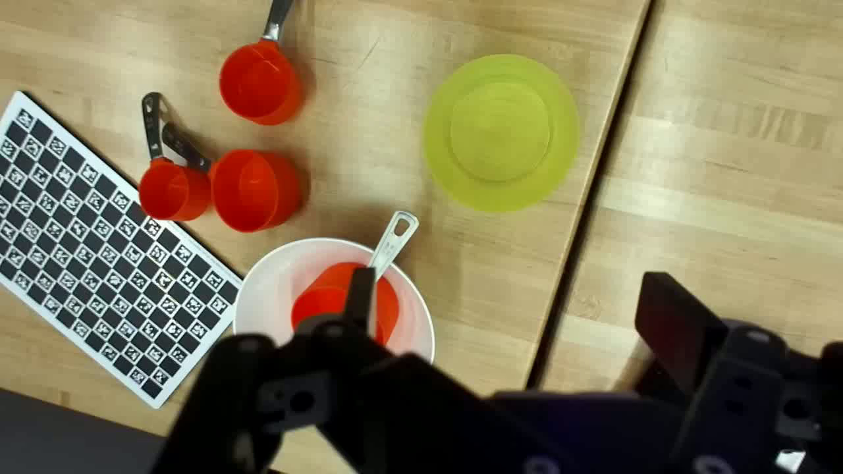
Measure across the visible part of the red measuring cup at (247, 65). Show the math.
Real size ~ 5.5 cm
Opposite edges: (221, 68), (288, 61)
Size in the image = sqrt((288 - 221)**2 + (68 - 61)**2) = 67 px
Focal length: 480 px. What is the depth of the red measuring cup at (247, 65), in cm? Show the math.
Depth = focal length * real size / size in the image = 480 * 5.5 / 67 = 39.4 cm
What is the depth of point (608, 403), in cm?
9.6
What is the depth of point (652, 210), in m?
0.414
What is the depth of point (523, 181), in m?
0.420
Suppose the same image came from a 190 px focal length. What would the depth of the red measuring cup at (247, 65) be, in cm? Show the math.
Depth = focal length * real size / size in the image = 190 * 5.5 / 67 = 15.6 cm
